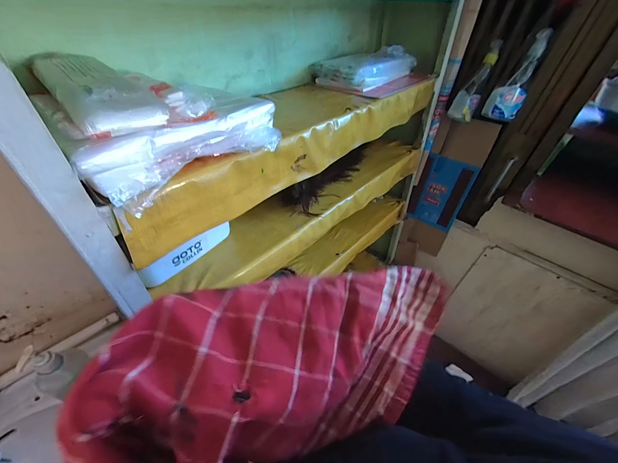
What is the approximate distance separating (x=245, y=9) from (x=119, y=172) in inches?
16.85

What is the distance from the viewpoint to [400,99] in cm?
64.8

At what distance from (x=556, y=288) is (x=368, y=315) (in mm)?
963

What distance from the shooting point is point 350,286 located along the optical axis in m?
0.30

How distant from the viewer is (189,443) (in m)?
0.20

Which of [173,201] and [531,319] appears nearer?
[173,201]

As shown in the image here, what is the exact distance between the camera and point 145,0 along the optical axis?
383mm

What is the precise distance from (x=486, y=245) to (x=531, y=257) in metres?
0.13

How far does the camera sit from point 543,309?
3.134 feet

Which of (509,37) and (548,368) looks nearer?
(509,37)

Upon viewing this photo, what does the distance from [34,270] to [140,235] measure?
322 millimetres

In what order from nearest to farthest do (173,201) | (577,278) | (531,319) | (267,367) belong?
(267,367) < (173,201) < (577,278) < (531,319)

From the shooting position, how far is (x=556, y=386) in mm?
1084

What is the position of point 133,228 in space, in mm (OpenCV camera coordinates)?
(-192, -3, 297)

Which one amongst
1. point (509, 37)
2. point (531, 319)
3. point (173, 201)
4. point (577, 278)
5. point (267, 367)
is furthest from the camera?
point (531, 319)

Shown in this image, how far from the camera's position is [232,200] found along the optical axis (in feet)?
1.25

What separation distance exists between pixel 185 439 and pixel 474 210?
3.506 ft

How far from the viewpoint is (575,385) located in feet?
3.44

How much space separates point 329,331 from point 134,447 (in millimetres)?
180

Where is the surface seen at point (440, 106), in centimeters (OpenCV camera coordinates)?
(41.4, -39.4, 85.0)

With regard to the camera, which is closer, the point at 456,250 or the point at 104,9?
the point at 104,9

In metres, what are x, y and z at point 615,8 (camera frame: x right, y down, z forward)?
(0.710, -0.517, 0.625)

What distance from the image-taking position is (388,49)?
2.326 feet
